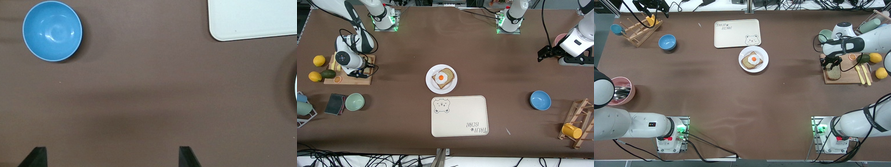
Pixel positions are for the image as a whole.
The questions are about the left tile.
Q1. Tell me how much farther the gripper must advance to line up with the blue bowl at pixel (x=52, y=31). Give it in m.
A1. Around 0.385 meters forward.

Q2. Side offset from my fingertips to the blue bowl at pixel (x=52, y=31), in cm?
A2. Roughly 17.2 centimeters left for the blue bowl at pixel (x=52, y=31).

